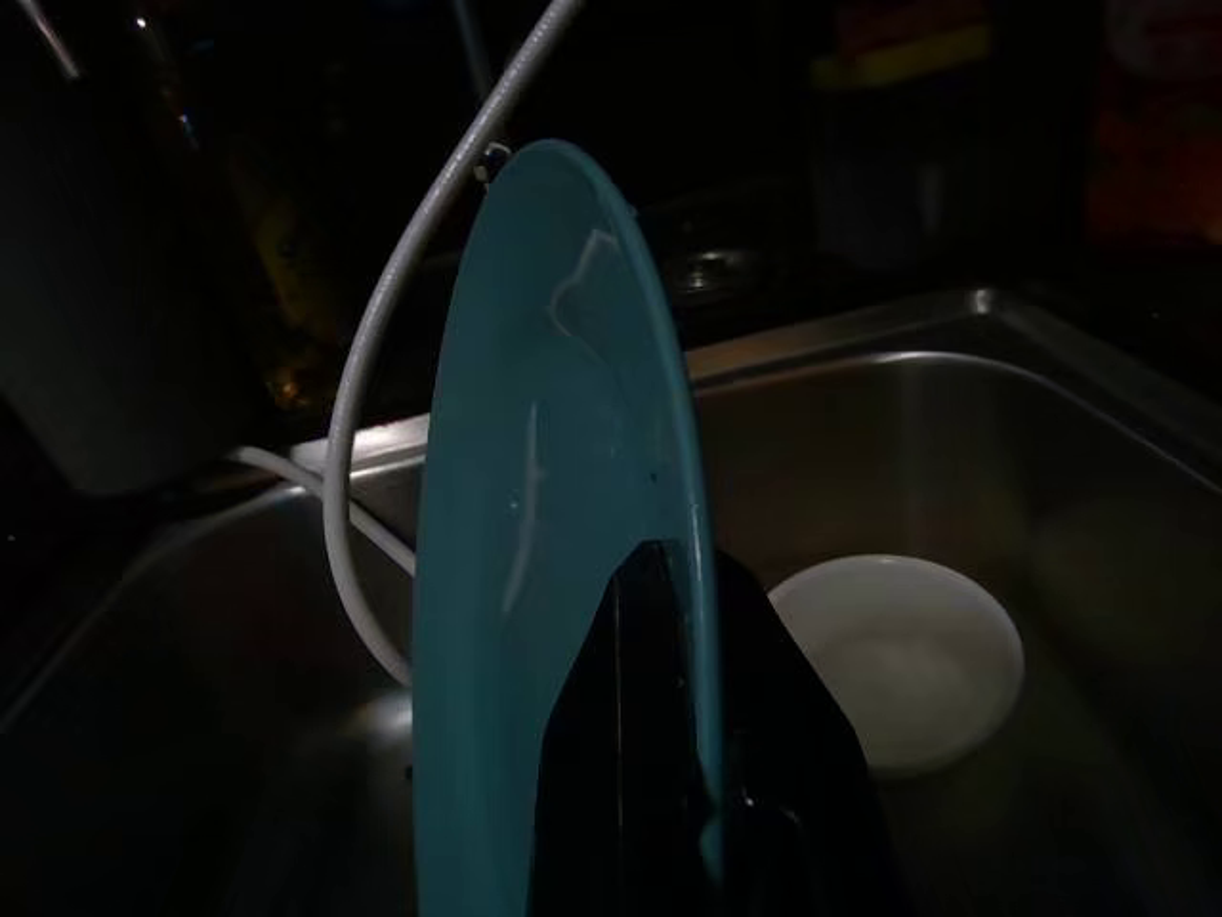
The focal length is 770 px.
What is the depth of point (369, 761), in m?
0.489
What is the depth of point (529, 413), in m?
0.186
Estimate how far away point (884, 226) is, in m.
0.465
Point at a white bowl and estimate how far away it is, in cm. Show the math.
Pixel: (898, 660)
Edge pixels: (858, 556), (973, 747)
Apparent size = √((973 - 858)² + (747 - 556)²) = 223 px
Real size ≈ 12.8 cm
Depth = focal length × real size / apparent size = 770 × 12.8 / 223 = 44.2 cm
